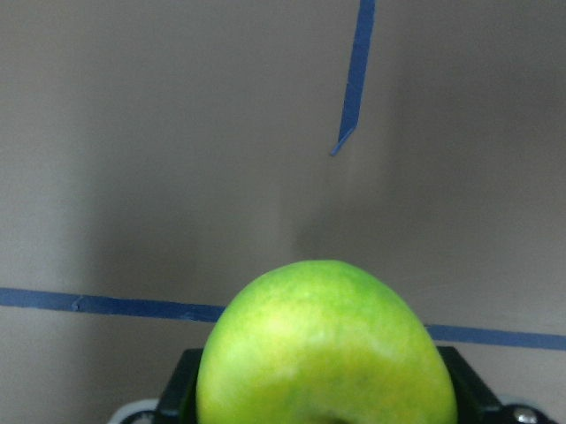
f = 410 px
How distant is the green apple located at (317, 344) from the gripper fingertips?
My estimate: 1.8 inches.
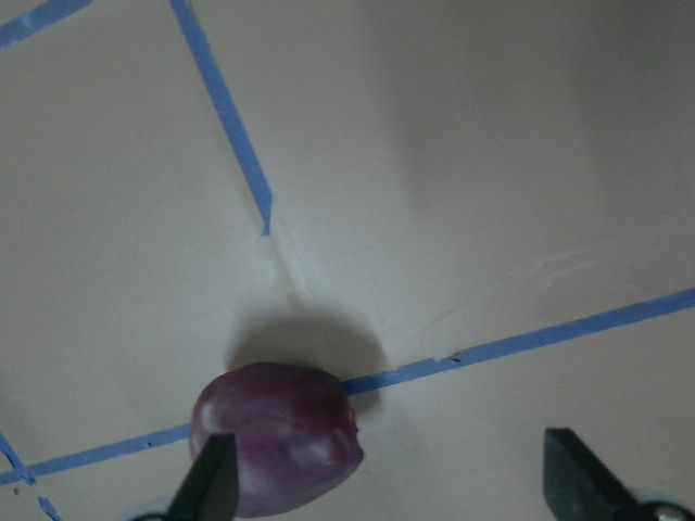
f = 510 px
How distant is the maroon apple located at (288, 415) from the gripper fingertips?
My estimate: 3.8 inches.
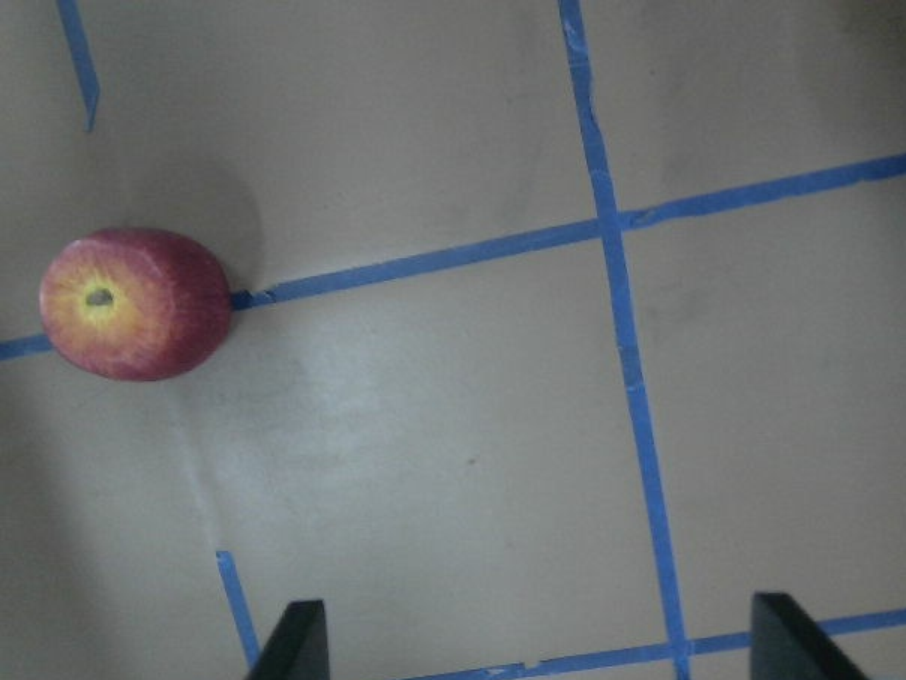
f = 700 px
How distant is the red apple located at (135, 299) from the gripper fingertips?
My estimate: 9.5 inches.
